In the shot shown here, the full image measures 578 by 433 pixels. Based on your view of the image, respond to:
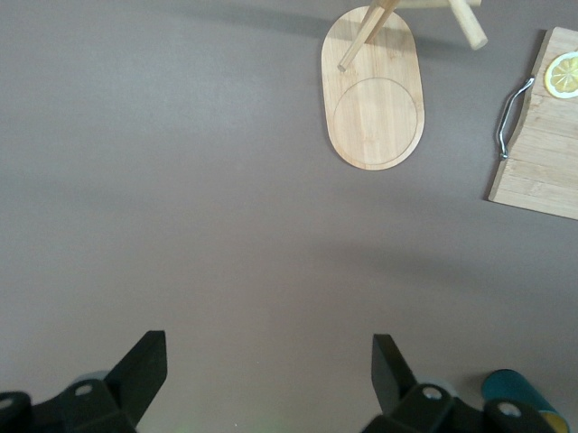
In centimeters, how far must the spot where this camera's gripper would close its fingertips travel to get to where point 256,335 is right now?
45.5

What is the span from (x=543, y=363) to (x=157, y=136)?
733 mm

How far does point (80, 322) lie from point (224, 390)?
0.277 m

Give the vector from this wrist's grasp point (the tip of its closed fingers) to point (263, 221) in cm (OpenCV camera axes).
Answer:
(-3.4, -6.0, 38.6)

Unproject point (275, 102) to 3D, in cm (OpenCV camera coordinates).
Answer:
(-2.3, -17.2, 50.8)

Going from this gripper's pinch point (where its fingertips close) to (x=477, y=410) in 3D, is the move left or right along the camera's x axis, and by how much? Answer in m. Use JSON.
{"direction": "right", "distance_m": 0.066}

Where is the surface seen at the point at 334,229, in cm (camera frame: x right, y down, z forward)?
(6.7, 1.4, 54.8)

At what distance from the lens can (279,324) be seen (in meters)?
0.590

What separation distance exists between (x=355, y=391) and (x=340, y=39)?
57.0 cm

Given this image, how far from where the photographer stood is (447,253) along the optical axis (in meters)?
0.550

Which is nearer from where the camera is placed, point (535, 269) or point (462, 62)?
point (462, 62)

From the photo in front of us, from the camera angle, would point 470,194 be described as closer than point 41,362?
Yes

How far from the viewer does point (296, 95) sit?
0.505 meters

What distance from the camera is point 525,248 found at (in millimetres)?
543

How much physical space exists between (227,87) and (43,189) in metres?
0.336

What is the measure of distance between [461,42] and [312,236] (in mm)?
348

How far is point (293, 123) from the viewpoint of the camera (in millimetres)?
514

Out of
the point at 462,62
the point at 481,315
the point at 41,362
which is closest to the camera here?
the point at 462,62

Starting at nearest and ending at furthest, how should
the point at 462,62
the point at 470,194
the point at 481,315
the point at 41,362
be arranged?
the point at 462,62
the point at 470,194
the point at 481,315
the point at 41,362

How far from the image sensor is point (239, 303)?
1.916ft

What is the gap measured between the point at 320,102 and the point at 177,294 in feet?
1.258

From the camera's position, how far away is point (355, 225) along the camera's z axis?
1.791 ft

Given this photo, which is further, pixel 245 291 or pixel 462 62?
pixel 245 291

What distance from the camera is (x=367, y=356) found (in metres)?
0.598

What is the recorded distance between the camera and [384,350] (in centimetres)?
13.3

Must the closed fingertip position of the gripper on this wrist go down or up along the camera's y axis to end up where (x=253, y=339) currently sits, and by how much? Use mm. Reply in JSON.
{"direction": "down", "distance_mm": 142}

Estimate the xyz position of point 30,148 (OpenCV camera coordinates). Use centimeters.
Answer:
(-40.4, -11.1, 53.6)
